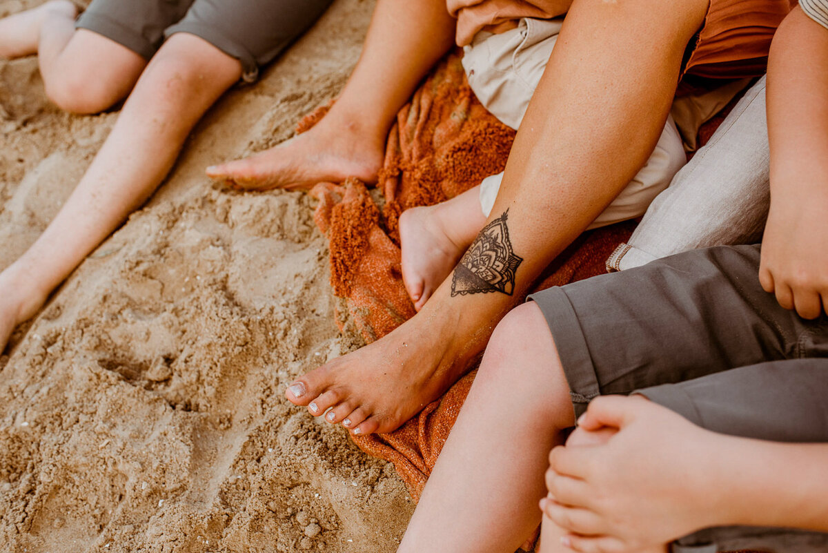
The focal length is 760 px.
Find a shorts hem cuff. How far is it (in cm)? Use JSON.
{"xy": [570, 346], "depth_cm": 75.9}
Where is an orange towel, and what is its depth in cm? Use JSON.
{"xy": [372, 236], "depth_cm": 116.4}
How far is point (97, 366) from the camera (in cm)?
106.0
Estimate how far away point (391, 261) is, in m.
1.131
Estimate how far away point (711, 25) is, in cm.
89.3
